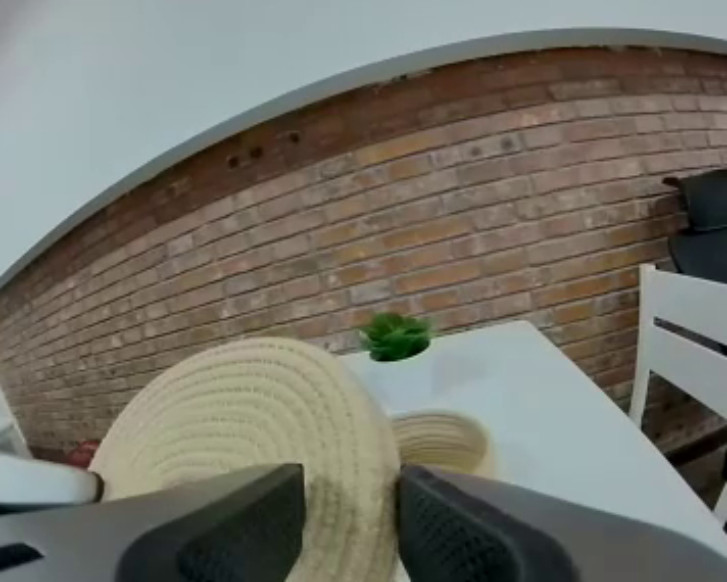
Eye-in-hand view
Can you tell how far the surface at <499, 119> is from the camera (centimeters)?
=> It's 73.0 centimeters away.
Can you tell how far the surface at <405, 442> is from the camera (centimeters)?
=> It's 32.5 centimeters away.
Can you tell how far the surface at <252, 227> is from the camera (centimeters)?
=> It's 86.9 centimeters away.
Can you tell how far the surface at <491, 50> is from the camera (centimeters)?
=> It's 63.8 centimeters away.
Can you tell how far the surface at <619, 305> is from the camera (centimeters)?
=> It's 74.9 centimeters away.
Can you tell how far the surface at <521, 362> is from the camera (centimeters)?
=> It's 54.5 centimeters away.
